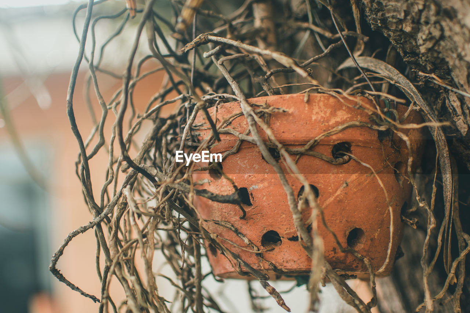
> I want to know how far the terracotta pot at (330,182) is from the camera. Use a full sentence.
In camera coordinates, the terracotta pot at (330,182) has a depth of 0.266 m.
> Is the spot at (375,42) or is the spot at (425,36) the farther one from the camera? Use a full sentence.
Of the spot at (375,42) and the spot at (425,36), the more remote from the camera is the spot at (375,42).
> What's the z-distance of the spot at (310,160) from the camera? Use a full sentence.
Looking through the camera, the spot at (310,160) is about 0.265 m away.
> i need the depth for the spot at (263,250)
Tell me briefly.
The camera depth at the spot at (263,250) is 0.274 m.
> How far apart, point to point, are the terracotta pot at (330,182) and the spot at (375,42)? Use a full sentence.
From the terracotta pot at (330,182) to the spot at (375,42) it is 0.170 m.
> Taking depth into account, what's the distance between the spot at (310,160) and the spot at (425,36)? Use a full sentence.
The 3D distance between the spot at (310,160) and the spot at (425,36) comes to 0.112 m.
